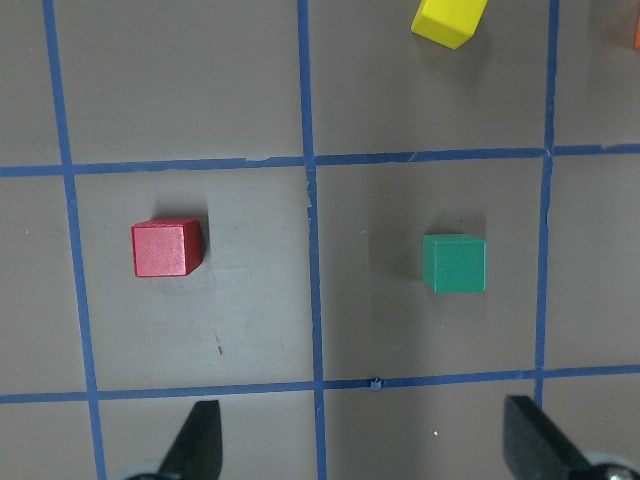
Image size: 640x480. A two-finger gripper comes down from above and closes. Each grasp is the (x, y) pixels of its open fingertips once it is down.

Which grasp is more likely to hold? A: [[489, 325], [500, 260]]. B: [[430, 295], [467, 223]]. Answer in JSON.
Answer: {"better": "B", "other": "misses"}

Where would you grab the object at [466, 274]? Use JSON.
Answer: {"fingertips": [[446, 296], [452, 223]]}

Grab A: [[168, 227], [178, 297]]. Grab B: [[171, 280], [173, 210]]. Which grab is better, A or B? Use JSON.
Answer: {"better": "B", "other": "finger_hits_object"}

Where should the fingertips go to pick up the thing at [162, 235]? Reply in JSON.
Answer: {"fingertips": [[125, 244], [215, 250]]}

